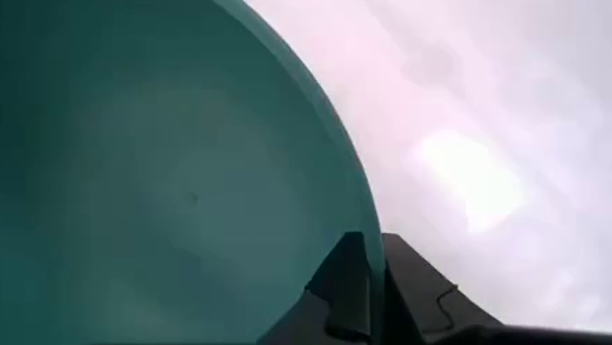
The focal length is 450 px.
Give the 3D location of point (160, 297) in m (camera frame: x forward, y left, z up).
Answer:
(0.153, 0.050, -0.043)

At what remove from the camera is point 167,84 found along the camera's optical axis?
0.131 meters

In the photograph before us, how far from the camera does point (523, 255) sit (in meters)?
0.362

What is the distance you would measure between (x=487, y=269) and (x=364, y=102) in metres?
0.193

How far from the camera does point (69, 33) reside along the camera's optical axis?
0.405ft

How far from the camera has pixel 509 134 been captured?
0.390m

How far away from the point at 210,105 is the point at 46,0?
49 millimetres

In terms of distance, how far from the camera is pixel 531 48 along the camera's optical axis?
15.88 inches

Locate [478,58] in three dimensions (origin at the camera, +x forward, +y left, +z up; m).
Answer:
(0.417, -0.165, 0.108)

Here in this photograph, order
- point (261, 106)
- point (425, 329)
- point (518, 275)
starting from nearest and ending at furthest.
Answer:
point (425, 329) → point (261, 106) → point (518, 275)

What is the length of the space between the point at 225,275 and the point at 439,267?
278 mm

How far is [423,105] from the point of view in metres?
0.422

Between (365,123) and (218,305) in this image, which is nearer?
(218,305)

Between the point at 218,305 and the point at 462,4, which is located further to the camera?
the point at 462,4

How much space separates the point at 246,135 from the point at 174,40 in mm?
32

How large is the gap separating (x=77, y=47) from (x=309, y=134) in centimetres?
7.1

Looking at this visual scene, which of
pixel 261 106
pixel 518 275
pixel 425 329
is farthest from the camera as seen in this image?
pixel 518 275

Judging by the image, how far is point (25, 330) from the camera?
0.480 feet

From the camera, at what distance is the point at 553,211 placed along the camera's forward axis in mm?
363

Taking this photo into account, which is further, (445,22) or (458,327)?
(445,22)

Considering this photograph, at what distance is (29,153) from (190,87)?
2.38 inches

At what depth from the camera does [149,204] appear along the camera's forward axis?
5.85 inches

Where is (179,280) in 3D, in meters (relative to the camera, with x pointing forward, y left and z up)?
(0.152, 0.043, -0.037)
